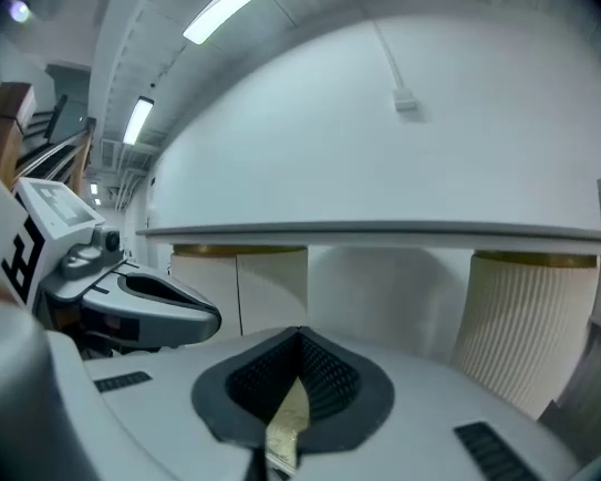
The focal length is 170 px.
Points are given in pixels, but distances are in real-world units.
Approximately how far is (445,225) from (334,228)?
0.106 metres

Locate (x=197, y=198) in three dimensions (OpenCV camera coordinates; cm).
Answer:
(-93.6, -38.8, 136.9)

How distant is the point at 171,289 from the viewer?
5.22 inches

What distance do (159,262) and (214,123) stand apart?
211.4 cm

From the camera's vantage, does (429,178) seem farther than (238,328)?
Yes

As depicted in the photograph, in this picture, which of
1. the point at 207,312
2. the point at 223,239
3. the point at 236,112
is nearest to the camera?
the point at 207,312

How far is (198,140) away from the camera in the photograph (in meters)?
1.428

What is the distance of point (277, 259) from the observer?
1.174 feet

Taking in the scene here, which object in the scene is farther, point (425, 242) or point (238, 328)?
point (238, 328)

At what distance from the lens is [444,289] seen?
0.498 meters

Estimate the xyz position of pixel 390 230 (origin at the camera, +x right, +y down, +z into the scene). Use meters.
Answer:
(0.087, -0.010, 0.151)

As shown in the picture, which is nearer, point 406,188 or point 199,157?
point 406,188

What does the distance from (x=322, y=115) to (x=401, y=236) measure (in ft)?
2.805

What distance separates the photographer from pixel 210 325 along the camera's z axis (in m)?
0.114

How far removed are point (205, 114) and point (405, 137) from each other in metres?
1.921

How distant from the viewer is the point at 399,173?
1.863ft

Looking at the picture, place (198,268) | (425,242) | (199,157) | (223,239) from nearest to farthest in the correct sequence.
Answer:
1. (425,242)
2. (223,239)
3. (198,268)
4. (199,157)

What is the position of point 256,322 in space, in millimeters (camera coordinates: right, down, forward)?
(-97, 177, 333)

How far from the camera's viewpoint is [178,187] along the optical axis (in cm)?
164.7

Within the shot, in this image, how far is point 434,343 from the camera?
0.498 metres

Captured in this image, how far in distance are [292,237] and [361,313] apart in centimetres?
63.5

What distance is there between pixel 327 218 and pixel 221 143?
3.672 feet

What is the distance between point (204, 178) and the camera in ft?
4.288
